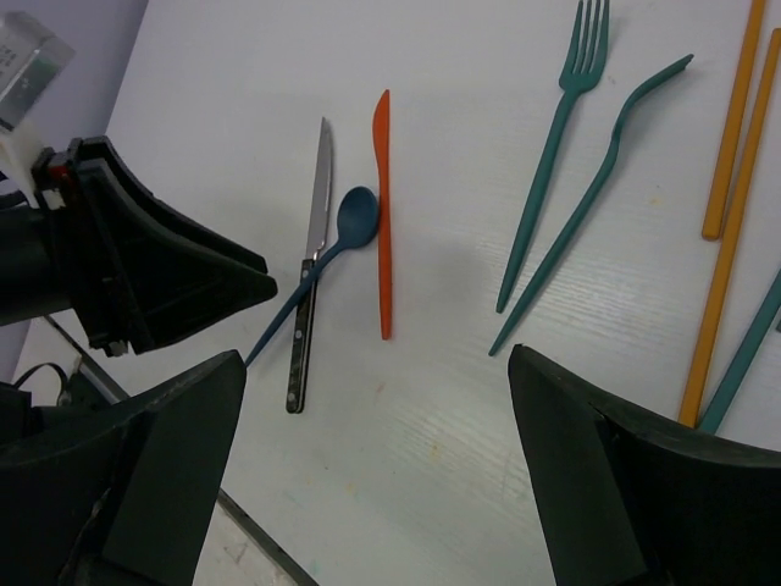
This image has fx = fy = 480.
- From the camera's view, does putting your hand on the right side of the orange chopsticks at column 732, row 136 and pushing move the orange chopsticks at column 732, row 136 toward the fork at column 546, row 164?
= yes
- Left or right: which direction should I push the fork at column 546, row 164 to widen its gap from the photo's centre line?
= right
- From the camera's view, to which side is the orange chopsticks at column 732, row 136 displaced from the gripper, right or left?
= right
